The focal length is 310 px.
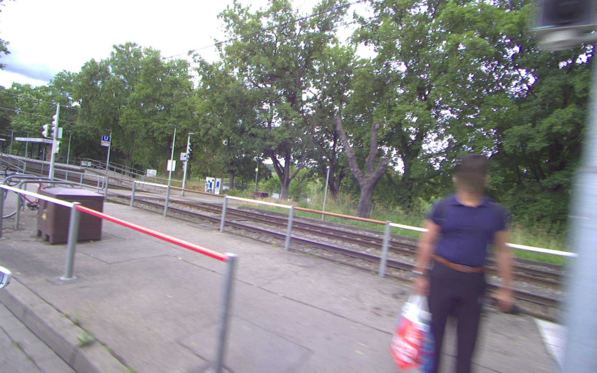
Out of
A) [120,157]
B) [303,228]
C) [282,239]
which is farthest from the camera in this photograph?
[120,157]

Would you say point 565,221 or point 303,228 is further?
point 565,221

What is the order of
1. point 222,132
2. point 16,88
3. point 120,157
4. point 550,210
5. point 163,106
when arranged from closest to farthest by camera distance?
point 550,210
point 222,132
point 163,106
point 120,157
point 16,88

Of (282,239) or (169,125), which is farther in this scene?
(169,125)

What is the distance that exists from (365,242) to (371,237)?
1561mm

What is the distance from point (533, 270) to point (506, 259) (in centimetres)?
861

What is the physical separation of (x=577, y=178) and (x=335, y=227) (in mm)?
10891

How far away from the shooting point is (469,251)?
6.96 feet

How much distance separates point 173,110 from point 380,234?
904 inches

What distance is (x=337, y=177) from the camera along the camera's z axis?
1229 inches

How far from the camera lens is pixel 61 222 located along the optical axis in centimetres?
505

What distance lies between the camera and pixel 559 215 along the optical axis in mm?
14660

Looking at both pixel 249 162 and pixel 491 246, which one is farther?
pixel 249 162

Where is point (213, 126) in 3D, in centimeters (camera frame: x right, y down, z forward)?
(-765, -585, 2724)

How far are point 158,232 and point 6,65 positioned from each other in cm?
2013

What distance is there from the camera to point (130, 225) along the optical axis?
7.33 m

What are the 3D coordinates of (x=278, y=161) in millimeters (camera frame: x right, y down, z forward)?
(-1539, -2352, 22194)

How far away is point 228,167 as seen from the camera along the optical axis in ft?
87.3

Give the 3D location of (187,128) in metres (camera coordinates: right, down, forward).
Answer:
(-10.04, -5.68, 27.42)

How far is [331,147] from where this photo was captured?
29581mm

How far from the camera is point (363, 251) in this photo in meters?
9.06

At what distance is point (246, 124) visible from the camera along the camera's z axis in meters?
20.6

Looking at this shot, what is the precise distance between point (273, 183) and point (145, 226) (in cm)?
5037
